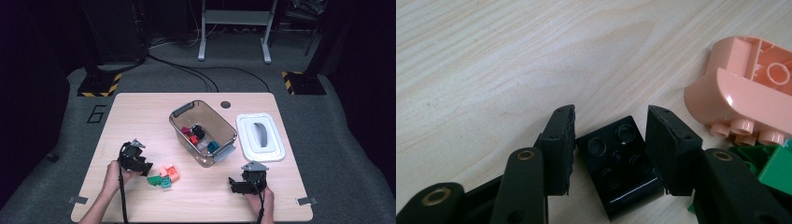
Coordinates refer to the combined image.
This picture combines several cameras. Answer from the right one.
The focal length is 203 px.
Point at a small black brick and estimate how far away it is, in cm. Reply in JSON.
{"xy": [619, 161], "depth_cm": 9.4}
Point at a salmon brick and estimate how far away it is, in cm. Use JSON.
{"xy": [746, 93], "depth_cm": 9.7}
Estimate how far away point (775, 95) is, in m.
0.098
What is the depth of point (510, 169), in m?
0.061
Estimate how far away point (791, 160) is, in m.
0.093
